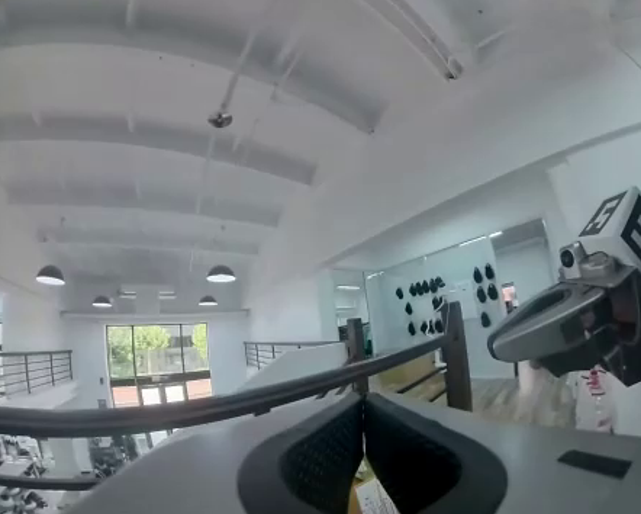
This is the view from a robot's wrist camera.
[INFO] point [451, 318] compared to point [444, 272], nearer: point [451, 318]
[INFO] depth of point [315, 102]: 2.2 metres
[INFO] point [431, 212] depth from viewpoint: 2.0 metres
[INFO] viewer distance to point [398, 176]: 2.2 metres
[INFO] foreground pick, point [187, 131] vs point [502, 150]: point [502, 150]
